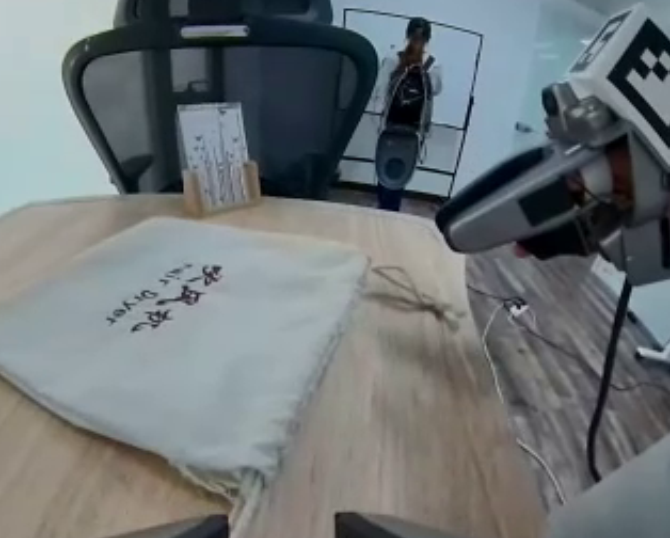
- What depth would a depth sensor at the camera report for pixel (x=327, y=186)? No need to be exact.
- approx. 69 cm
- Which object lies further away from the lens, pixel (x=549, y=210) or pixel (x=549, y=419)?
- pixel (x=549, y=419)
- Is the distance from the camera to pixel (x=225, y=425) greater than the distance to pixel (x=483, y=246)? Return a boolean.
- false
